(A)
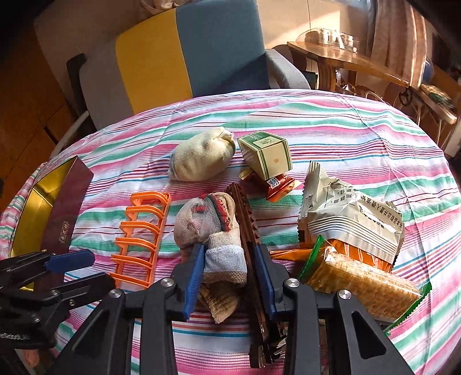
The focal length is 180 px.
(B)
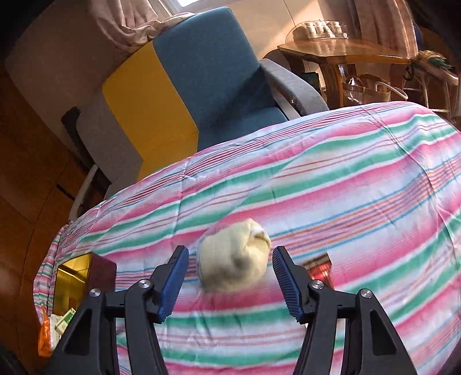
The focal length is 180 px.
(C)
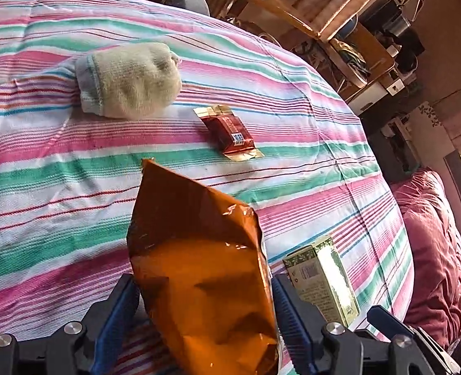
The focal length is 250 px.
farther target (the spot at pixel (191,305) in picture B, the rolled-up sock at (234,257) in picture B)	The spot at pixel (191,305) in picture B
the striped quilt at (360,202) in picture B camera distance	0.16 m
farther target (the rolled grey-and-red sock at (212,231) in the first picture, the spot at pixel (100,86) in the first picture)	The spot at pixel (100,86) in the first picture
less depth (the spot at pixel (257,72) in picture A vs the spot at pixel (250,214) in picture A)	The spot at pixel (250,214) in picture A
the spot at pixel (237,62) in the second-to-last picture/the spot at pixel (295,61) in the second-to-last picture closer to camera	The spot at pixel (237,62) in the second-to-last picture
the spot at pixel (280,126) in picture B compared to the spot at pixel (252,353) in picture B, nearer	The spot at pixel (252,353) in picture B
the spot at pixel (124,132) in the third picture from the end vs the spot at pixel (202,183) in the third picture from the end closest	The spot at pixel (202,183) in the third picture from the end
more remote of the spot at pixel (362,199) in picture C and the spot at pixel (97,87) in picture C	The spot at pixel (362,199) in picture C
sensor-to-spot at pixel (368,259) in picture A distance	0.08 m
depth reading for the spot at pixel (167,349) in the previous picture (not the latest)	0.15 m
